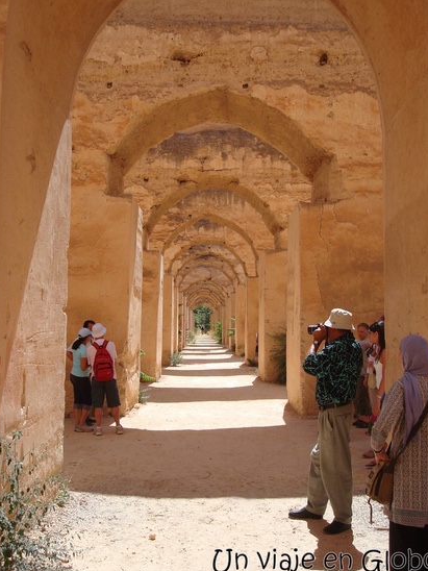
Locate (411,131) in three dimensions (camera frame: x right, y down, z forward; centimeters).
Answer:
(128, -99, 361)

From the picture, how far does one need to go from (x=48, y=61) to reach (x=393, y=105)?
2416 millimetres

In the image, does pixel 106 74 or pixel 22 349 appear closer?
pixel 22 349

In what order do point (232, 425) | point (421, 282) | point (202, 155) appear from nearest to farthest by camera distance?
point (421, 282) < point (232, 425) < point (202, 155)

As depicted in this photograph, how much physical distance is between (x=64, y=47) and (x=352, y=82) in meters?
5.59

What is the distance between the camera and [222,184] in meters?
12.9

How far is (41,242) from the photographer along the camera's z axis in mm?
3717

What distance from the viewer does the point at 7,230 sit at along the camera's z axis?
10.2 feet

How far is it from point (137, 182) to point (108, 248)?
4451 mm

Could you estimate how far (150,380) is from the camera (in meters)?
12.6

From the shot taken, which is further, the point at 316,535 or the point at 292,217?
the point at 292,217

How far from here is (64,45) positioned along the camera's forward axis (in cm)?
393

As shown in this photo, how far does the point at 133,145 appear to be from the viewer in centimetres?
891

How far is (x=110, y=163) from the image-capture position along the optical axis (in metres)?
8.50

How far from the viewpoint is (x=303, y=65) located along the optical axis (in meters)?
8.48

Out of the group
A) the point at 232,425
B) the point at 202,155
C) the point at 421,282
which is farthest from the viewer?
the point at 202,155

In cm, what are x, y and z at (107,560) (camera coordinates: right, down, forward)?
(-61, 156, 320)

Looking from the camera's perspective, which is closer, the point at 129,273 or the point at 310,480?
the point at 310,480

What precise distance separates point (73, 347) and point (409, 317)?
4558 millimetres

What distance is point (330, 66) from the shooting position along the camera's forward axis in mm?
8442

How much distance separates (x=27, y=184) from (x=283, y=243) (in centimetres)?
952

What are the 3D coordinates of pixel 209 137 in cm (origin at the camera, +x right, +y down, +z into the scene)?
(-9, -328, 1231)

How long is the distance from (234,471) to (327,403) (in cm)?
192
